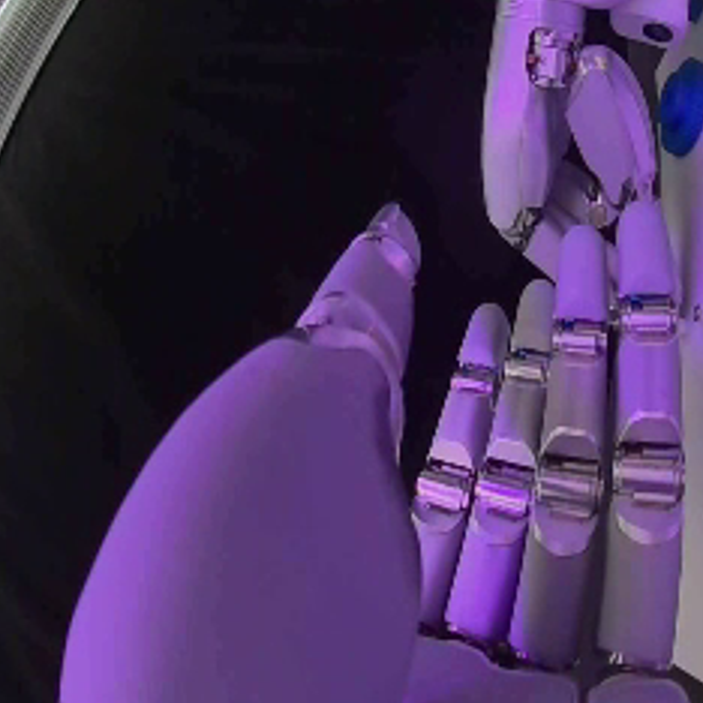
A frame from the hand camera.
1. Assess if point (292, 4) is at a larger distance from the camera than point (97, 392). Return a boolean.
true
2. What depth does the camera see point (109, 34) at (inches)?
35.5
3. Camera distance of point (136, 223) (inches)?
29.1
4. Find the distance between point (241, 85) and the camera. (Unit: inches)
30.1
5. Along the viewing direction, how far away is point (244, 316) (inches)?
26.3
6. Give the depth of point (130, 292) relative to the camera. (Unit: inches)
28.0
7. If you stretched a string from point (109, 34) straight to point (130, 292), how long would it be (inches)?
27.3
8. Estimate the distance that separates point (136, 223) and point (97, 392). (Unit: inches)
10.7
